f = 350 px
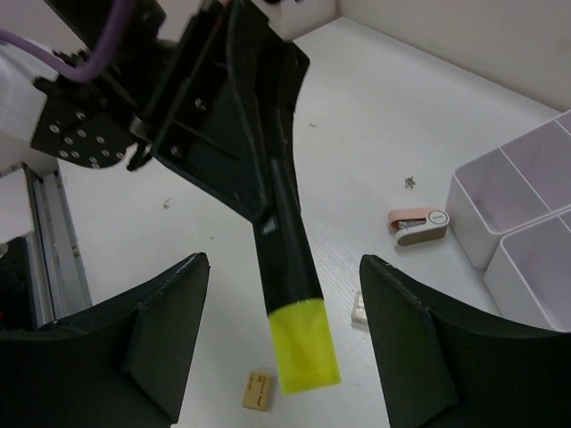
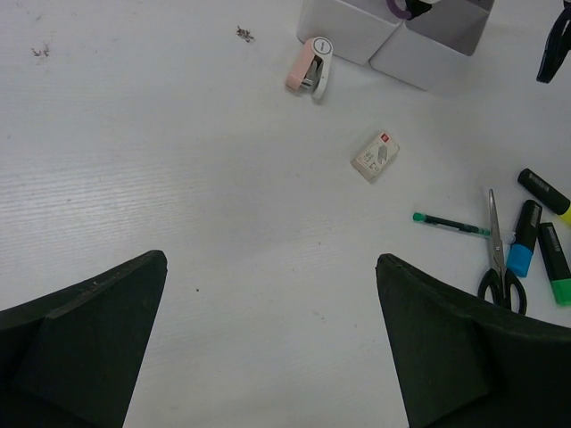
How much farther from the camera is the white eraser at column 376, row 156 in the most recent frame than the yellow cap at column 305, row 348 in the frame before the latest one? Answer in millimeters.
251 millimeters
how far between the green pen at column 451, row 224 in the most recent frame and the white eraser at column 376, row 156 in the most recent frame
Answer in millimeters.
119 millimeters
